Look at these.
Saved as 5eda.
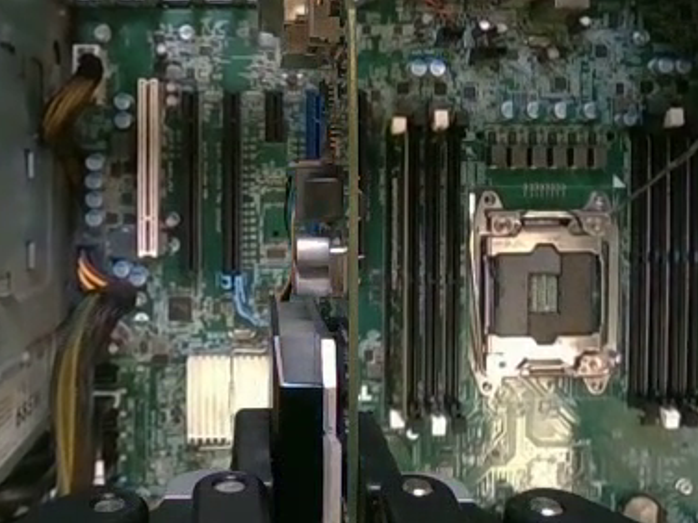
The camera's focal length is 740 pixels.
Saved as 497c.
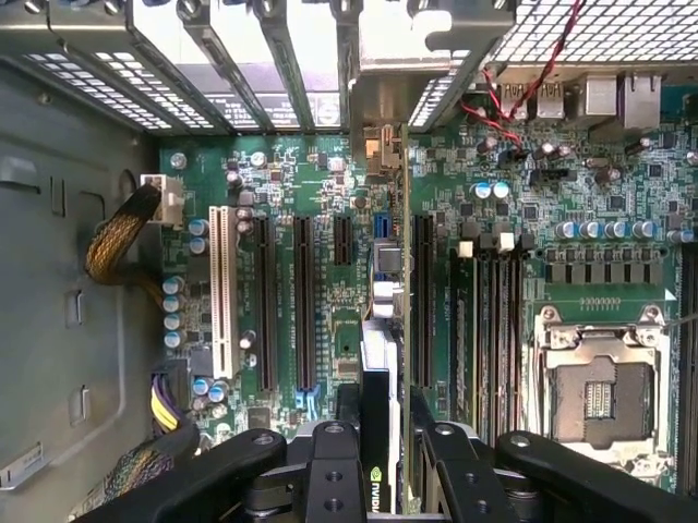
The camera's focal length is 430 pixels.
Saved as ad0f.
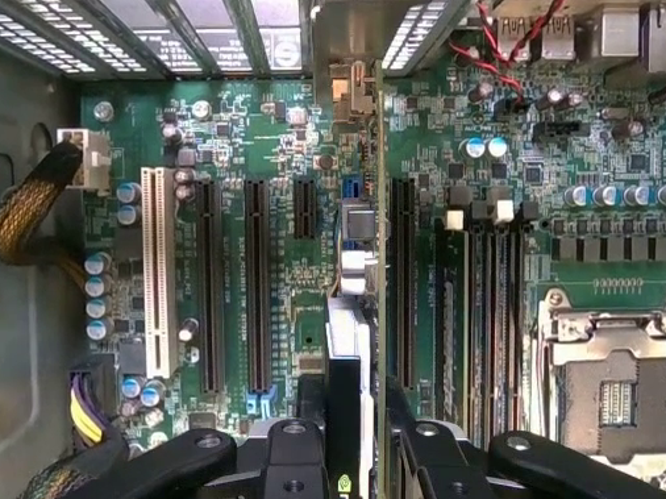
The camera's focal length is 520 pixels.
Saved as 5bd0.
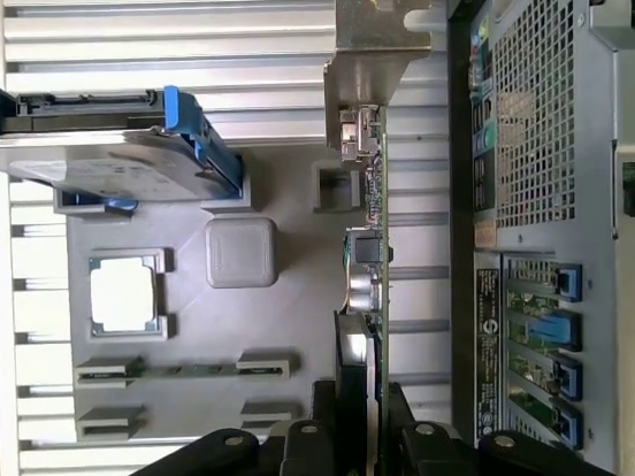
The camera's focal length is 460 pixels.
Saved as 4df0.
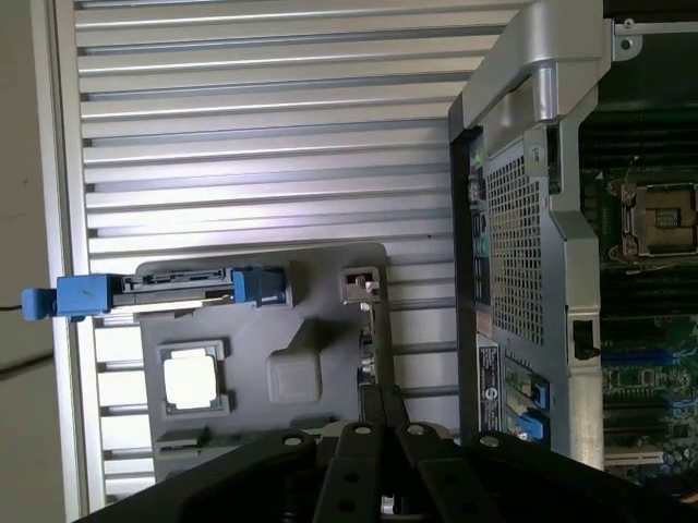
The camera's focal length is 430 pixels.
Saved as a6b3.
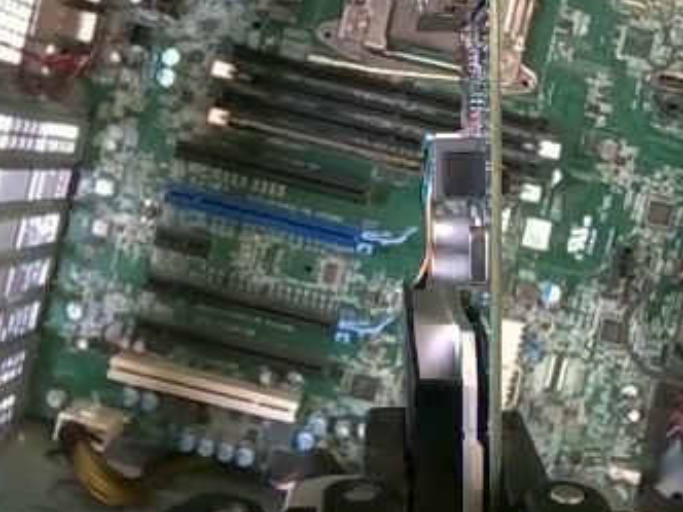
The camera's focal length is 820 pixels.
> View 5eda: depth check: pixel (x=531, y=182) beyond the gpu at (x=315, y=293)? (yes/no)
Yes.
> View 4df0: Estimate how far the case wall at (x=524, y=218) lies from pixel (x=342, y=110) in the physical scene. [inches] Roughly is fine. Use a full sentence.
The vector from pixel (x=342, y=110) to the case wall at (x=524, y=218) has a length of 8 inches.
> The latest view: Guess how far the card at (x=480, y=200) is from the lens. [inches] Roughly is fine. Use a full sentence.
The z-distance from the camera to the card at (x=480, y=200) is 6 inches.
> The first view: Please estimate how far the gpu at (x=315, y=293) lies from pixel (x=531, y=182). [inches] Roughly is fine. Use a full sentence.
distance from the gpu at (x=315, y=293) to pixel (x=531, y=182) is roughly 10 inches
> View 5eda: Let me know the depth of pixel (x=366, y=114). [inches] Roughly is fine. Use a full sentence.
Along the camera's viewing axis, pixel (x=366, y=114) is 14 inches out.
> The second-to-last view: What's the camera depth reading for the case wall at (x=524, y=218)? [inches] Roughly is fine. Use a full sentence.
The distance from the camera to the case wall at (x=524, y=218) is 10 inches.
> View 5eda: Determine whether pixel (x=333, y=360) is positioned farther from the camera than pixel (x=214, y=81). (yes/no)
No.
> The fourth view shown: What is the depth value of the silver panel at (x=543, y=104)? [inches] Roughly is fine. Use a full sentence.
The silver panel at (x=543, y=104) is at a depth of 8 inches.
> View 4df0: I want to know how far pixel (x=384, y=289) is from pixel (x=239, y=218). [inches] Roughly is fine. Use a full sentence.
The vector from pixel (x=384, y=289) to pixel (x=239, y=218) has a length of 6 inches.
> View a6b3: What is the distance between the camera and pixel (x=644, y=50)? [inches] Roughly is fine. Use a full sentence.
The estimated depth of pixel (x=644, y=50) from the camera is 14 inches.
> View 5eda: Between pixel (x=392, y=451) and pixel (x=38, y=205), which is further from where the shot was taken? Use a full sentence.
Between pixel (x=38, y=205) and pixel (x=392, y=451), the more distant from the lens is pixel (x=392, y=451).
